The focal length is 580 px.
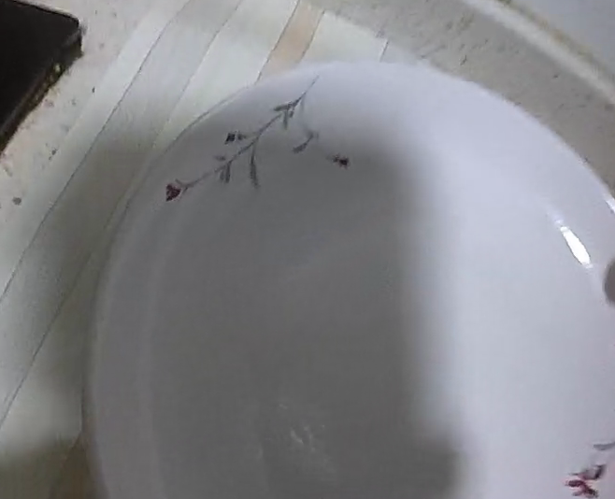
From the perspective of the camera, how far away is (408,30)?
0.814ft

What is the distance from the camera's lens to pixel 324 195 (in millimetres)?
187

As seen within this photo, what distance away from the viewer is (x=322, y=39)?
0.235m

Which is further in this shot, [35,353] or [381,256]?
[381,256]

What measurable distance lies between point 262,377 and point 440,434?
0.211ft

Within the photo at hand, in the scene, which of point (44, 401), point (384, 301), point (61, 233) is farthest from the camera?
point (384, 301)

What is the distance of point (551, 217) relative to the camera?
0.214 m

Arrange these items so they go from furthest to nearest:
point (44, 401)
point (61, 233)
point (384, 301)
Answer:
point (384, 301), point (61, 233), point (44, 401)

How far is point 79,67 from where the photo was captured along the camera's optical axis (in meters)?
0.191

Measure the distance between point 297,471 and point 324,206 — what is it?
83 millimetres

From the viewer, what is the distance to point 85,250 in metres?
0.163

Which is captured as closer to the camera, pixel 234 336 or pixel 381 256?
pixel 234 336

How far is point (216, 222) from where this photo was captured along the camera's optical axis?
0.524 feet

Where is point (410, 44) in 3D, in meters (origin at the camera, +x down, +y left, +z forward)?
(-0.096, -0.051, 0.253)

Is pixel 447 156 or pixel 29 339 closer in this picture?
pixel 29 339

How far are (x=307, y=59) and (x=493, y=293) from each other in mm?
115

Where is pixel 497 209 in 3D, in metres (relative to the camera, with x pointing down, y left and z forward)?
(-0.017, -0.073, 0.210)

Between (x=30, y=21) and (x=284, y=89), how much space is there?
0.105 meters

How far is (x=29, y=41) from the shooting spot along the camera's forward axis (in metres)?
0.187

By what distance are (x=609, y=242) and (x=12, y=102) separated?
0.228 m

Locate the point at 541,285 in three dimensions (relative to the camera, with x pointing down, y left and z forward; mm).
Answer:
(10, -91, 209)

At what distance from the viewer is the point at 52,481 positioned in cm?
13.2

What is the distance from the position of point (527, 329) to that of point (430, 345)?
0.149ft
